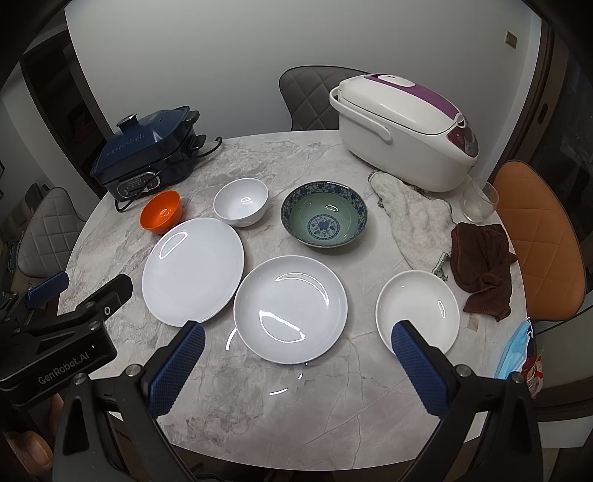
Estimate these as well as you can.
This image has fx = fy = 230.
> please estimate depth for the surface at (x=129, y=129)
approximately 41.4 cm
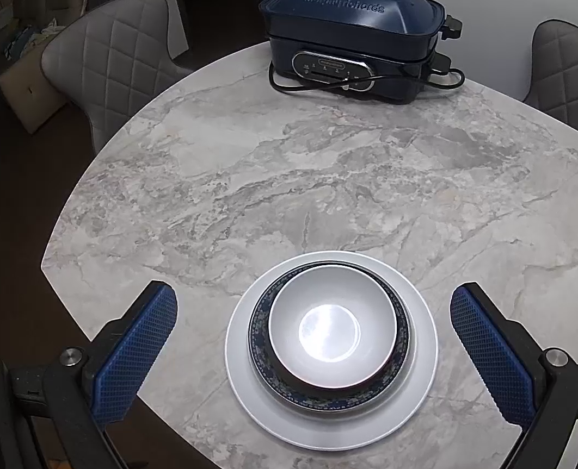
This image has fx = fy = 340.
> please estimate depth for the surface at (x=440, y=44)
approximately 89.2 cm
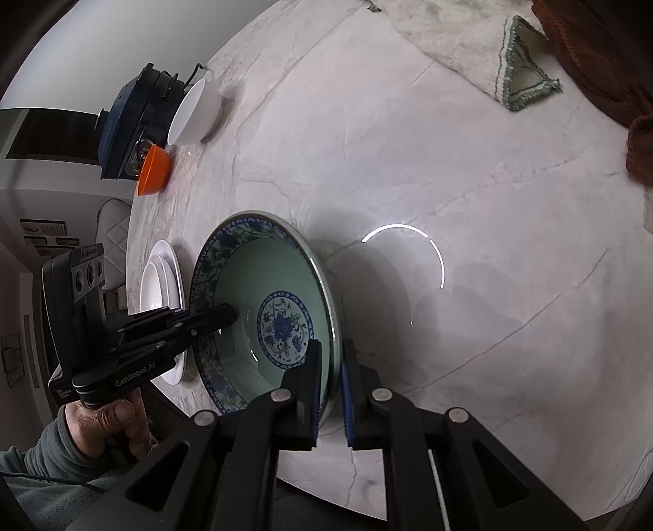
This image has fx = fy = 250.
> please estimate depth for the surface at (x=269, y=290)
approximately 17.4 cm
